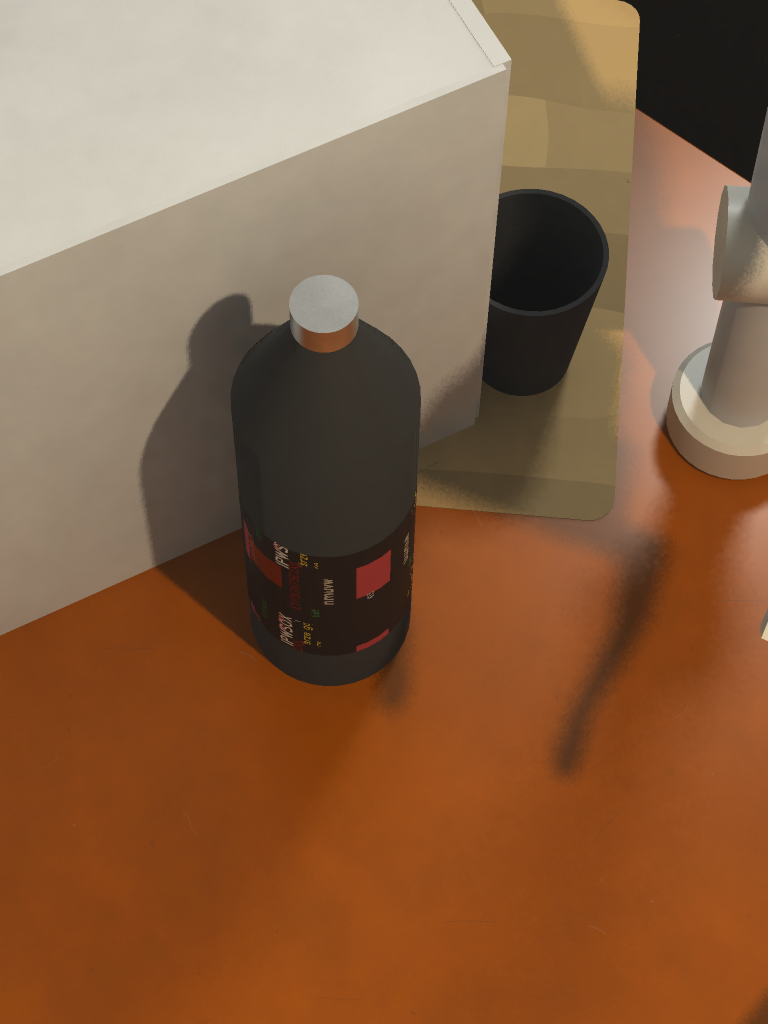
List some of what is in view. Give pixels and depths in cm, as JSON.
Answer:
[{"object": "cup", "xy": [540, 276], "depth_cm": 134.2}]

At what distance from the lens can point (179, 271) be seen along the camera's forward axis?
3.488ft

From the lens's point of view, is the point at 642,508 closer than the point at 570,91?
Yes

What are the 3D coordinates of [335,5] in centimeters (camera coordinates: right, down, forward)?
(-2.2, -23.3, 107.1)

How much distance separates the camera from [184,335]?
1110 mm

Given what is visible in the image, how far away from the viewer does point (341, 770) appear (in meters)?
1.239

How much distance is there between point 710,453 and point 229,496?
0.885 feet

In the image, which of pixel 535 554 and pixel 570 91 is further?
pixel 570 91

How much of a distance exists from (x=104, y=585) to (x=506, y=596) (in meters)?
0.222

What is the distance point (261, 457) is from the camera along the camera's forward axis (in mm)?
1061

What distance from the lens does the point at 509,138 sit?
56.45 inches

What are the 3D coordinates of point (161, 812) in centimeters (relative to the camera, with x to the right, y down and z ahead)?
(-11.7, 15.8, 122.7)

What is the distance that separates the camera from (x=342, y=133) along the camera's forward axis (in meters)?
1.037

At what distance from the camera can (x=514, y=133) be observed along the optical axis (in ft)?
4.710

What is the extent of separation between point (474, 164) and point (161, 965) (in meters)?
0.433

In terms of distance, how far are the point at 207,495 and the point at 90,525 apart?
0.229ft

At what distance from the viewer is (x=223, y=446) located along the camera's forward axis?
3.997 ft

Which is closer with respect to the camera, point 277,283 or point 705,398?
point 277,283
